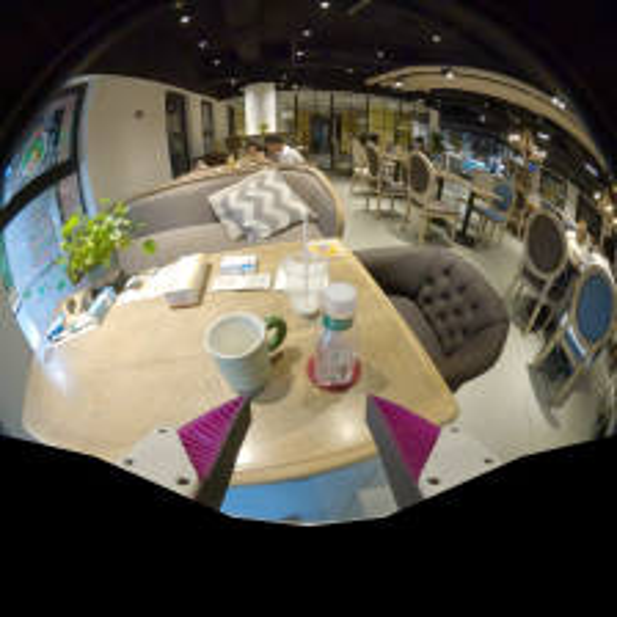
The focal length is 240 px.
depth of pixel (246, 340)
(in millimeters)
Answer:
Approximately 365 mm.
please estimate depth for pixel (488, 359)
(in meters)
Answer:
Depth: 0.470 m.
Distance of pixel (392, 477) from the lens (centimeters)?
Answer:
I'd estimate 8.5 cm.
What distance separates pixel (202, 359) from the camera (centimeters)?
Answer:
Looks like 40.0 cm.
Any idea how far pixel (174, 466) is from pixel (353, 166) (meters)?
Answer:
They're about 4.273 m apart.
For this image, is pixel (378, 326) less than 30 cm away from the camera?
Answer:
Nope
